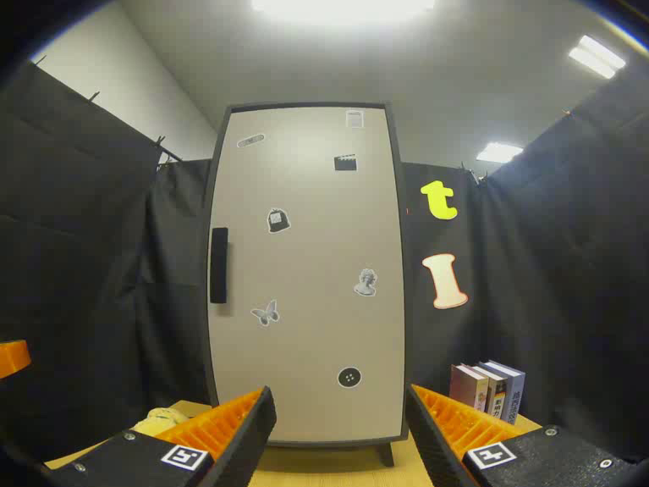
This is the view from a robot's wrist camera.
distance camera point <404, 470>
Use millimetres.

373 millimetres

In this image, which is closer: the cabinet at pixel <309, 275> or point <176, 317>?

the cabinet at pixel <309, 275>

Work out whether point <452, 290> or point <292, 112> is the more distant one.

point <452, 290>

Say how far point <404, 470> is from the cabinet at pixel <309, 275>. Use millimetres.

539 millimetres

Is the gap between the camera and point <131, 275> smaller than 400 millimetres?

no

